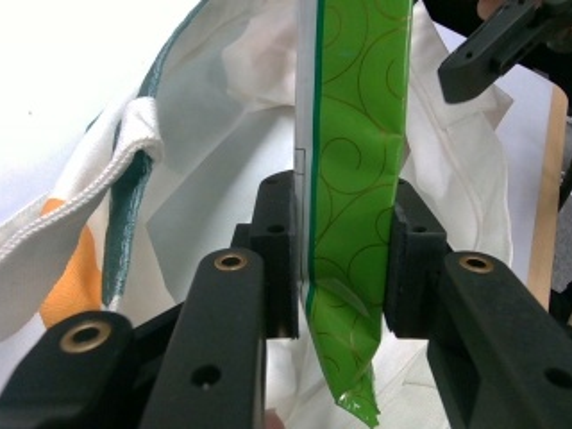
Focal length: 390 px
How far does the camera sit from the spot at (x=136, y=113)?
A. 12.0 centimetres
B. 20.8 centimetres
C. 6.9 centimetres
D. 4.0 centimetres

A

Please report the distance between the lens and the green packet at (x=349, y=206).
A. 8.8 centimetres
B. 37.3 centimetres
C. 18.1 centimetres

A

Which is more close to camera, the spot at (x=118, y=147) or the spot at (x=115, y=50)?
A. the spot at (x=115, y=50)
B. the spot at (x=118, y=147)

B

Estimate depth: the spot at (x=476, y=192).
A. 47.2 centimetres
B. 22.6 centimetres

B

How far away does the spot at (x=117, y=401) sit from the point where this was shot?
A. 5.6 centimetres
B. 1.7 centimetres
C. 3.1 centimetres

A

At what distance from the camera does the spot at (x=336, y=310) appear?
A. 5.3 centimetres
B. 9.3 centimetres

B

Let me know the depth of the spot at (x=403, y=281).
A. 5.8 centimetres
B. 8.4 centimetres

B

